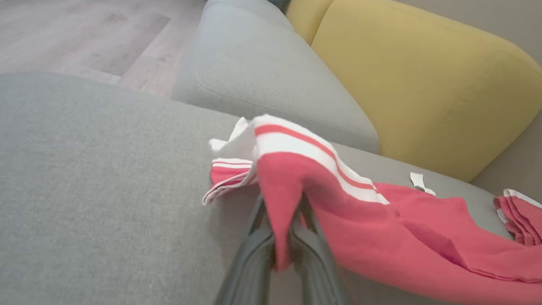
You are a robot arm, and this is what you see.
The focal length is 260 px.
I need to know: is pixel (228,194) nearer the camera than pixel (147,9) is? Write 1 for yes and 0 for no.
1
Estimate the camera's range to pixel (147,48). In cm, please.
150.7
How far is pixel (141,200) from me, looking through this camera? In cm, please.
22.8
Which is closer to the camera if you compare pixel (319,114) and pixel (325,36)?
pixel (319,114)
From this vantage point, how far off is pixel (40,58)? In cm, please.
104.2
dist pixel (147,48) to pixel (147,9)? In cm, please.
84.4
